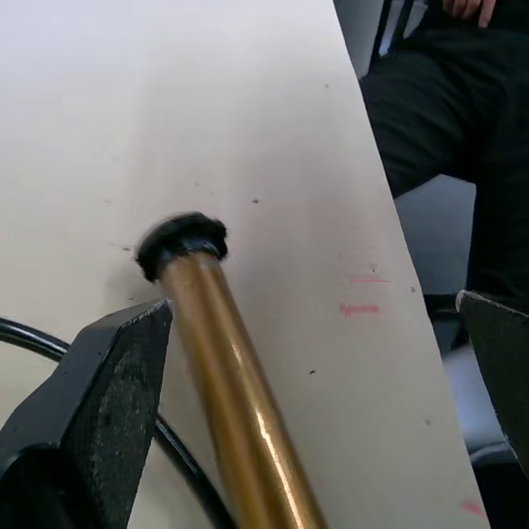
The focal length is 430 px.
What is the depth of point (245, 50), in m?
0.363
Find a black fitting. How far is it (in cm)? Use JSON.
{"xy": [187, 234], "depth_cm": 20.1}
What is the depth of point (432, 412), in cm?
19.7
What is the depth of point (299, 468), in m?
0.152
